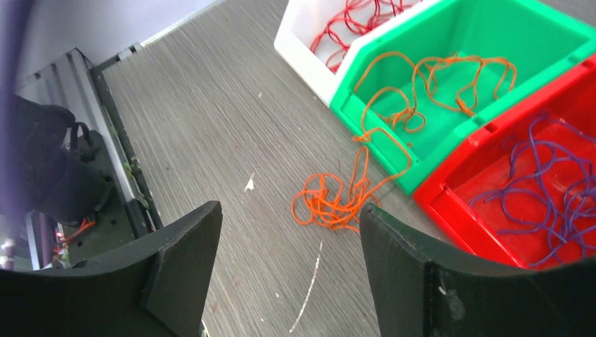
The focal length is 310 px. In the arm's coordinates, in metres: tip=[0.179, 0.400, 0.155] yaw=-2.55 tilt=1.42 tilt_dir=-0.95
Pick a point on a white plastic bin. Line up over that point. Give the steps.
White plastic bin: pixel (309, 14)
Spot straight below the gripper: (321, 273)
Error right in the image ≈ 0.007 m (as if seen from straight overhead; perspective puts the point's pixel left of the landing spot)
Error up in the image ≈ 0.276 m
Image right, in the arm's axes = (cos(yaw), sin(yaw)) = (cos(-2.55), sin(-2.55)) = (-0.830, -0.558)
Image up, in the arm's axes = (-sin(yaw), cos(yaw)) = (0.558, -0.830)
Move = error right × image right + error up × image up = 0.007 × (-0.830, -0.558) + 0.276 × (0.558, -0.830) = (0.148, -0.233) m
Goal = tip + move = (0.179, 0.400) + (0.148, -0.233) = (0.327, 0.167) m
Distance to move = √(0.148² + (-0.233)²) = 0.276 m
Lined up before the move (within 0.02 m)? 0.276 ≥ 0.02, so no
